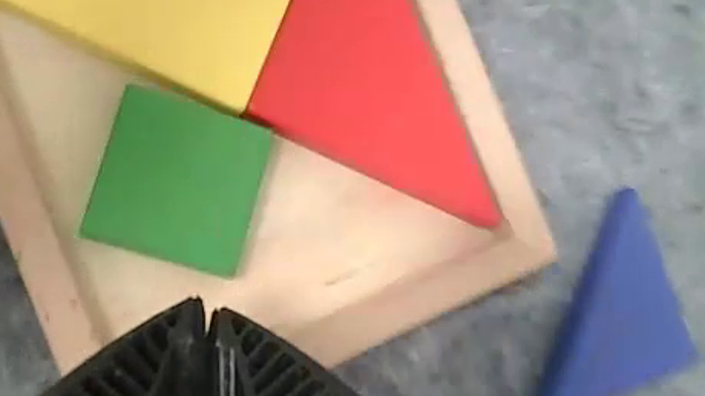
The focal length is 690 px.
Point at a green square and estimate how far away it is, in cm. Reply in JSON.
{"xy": [178, 181], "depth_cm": 15.5}
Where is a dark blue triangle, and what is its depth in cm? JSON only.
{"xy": [624, 336], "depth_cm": 17.6}
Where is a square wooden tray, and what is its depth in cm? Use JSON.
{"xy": [353, 263], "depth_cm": 17.0}
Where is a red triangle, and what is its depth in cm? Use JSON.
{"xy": [353, 83], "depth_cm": 16.8}
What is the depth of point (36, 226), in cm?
14.9
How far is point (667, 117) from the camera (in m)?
0.197
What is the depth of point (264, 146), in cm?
16.1
